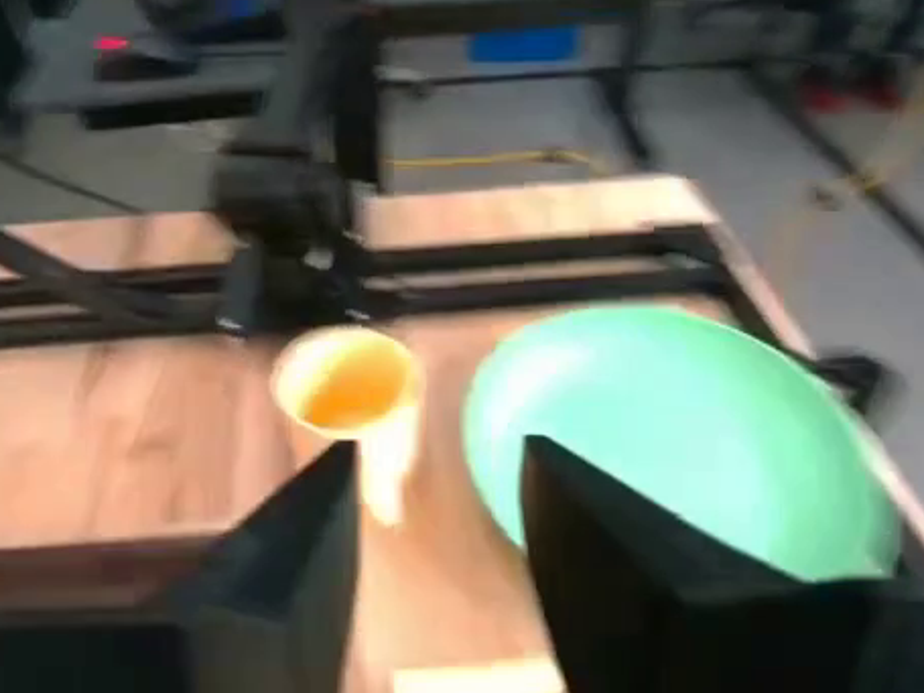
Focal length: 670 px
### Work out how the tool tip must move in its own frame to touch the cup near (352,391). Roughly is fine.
Left 26 millimeters, down 124 millimeters, forward 310 millimeters.

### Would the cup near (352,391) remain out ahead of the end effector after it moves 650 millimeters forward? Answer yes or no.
No.

